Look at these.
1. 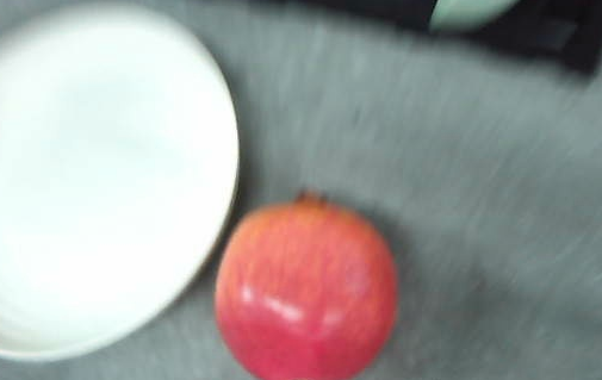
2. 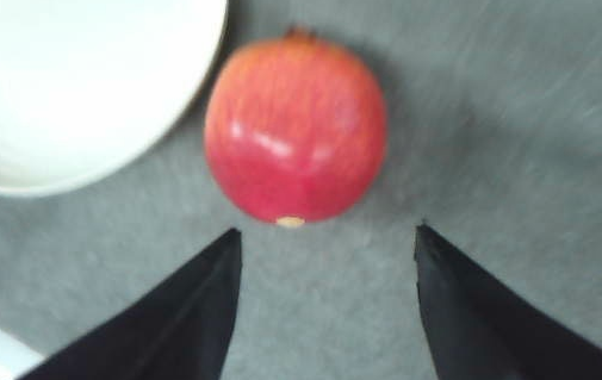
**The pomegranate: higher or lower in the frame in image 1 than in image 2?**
Lower

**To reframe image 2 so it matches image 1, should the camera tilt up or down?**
Up

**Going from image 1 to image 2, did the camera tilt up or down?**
Down

